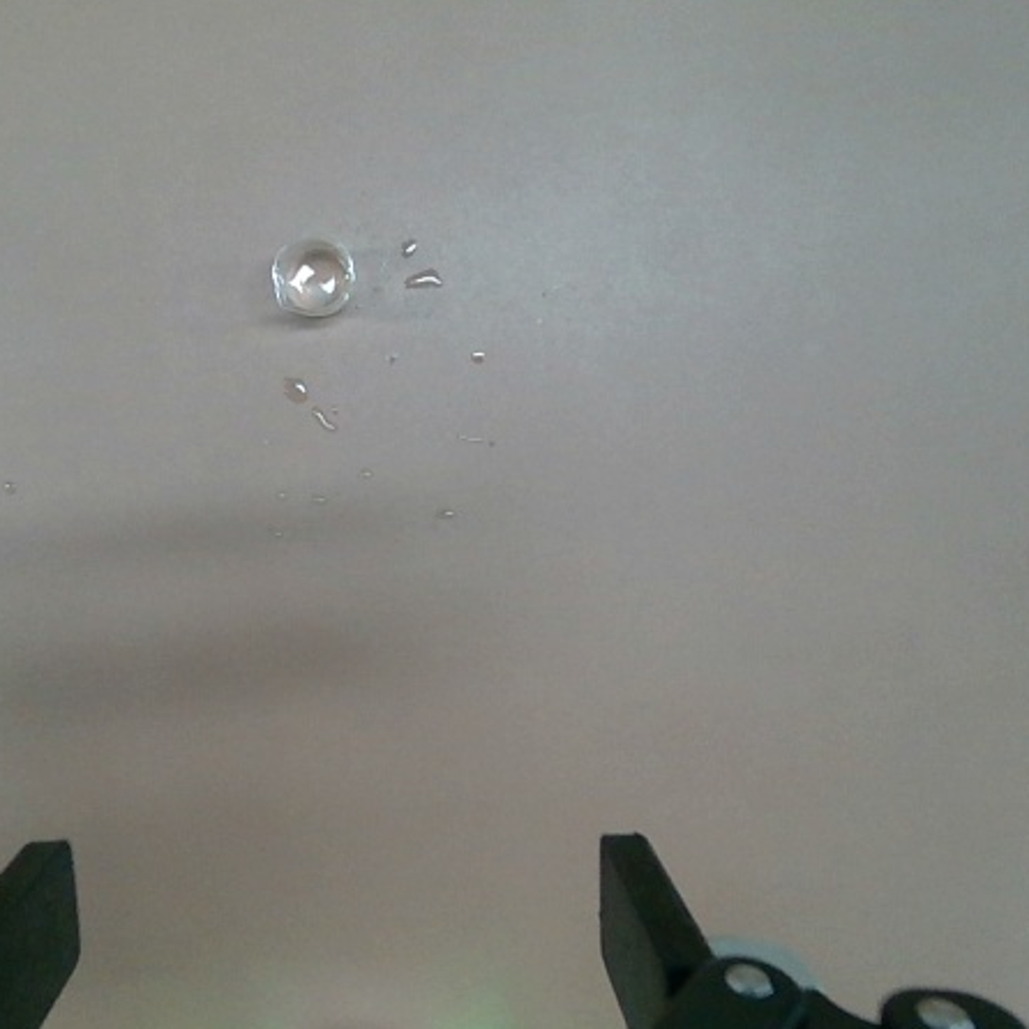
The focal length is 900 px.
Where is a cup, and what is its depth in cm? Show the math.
Location: (314, 275)
Edge pixels: (273, 287), (354, 270)
Apparent size = sqrt((354 - 273)^2 + (287 - 270)^2) = 83 px
Real size: about 5.7 cm
Depth = focal length * real size / apparent size = 900 * 5.7 / 83 = 61.8 cm
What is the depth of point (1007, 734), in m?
0.660
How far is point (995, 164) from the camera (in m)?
0.590
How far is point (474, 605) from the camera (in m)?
0.647
